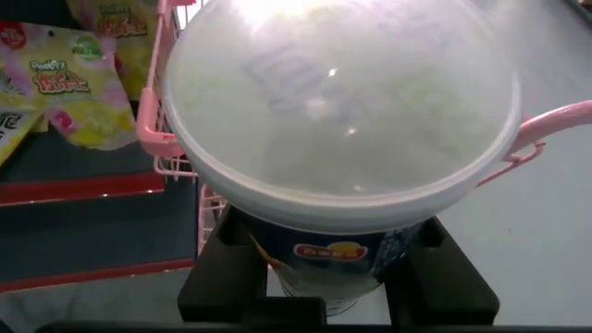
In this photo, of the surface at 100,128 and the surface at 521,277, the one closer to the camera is the surface at 100,128.
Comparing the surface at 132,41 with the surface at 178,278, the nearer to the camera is the surface at 132,41.
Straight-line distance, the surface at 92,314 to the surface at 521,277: one hundred forty-five centimetres.
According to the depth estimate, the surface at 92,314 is eighty-six centimetres from the camera.
